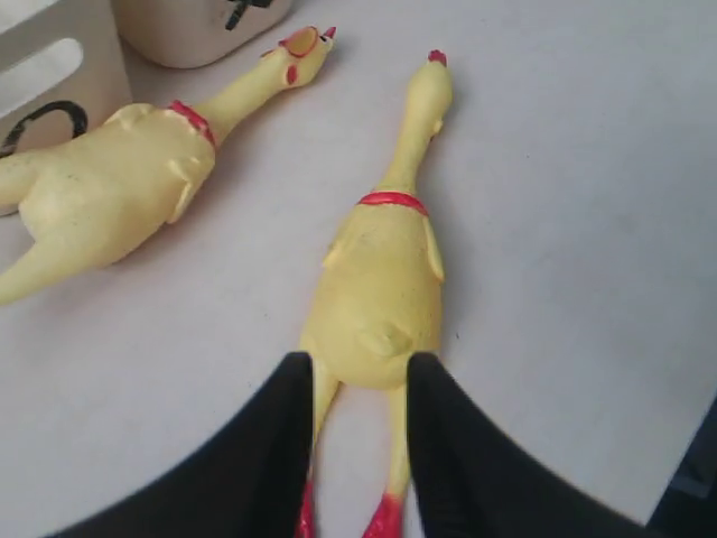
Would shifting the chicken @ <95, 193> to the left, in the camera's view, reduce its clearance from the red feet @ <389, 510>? No
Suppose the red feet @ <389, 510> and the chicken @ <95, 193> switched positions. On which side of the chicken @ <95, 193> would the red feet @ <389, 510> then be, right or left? Left
